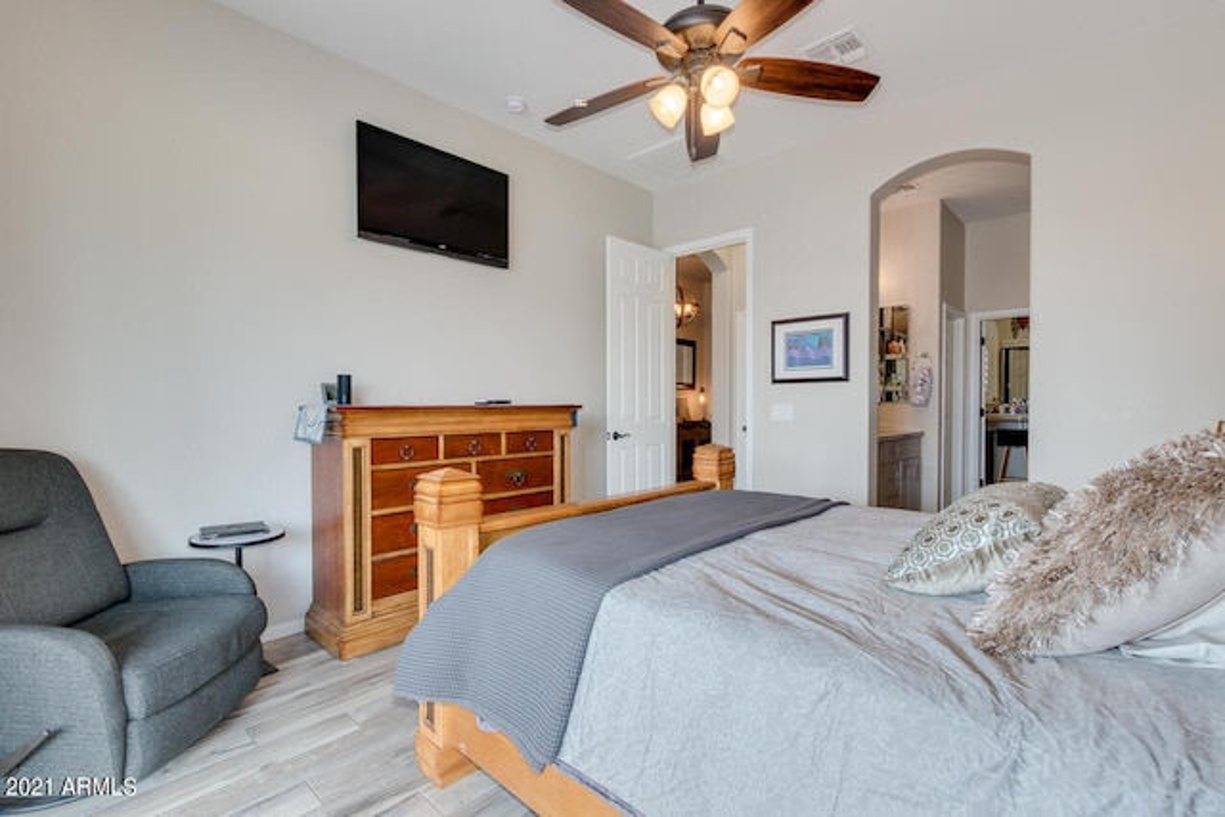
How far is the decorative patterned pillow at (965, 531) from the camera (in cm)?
124.8
